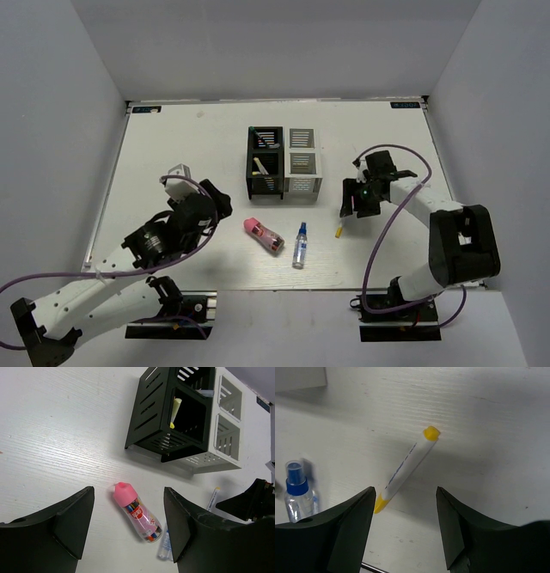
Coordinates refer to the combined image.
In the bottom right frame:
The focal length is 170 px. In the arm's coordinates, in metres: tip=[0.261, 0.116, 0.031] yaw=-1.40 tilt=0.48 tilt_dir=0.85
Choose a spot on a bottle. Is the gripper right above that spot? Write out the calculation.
Bottle: at (298, 495)
Going straight down, the gripper lands at: (412, 479)
Offset right in the picture ≈ -0.141 m
Offset up in the picture ≈ -0.040 m
Picture right, in the arm's axes = (cos(yaw), sin(yaw)) = (cos(-1.40), sin(-1.40)) = (0.170, -0.985)
Picture up, in the arm's axes = (-sin(yaw), cos(yaw)) = (0.985, 0.170)
Move = offset right × picture right + offset up × picture up = -0.141 × (0.170, -0.985) + (-0.040) × (0.985, 0.170) = (-0.063, 0.132) m
Target = tip + move = (0.261, 0.116) + (-0.063, 0.132) = (0.198, 0.248) m
Distance to move = √((-0.063)² + 0.132²) = 0.146 m
Lined up (within 0.02 m)? 0.146 ≥ 0.02, so no
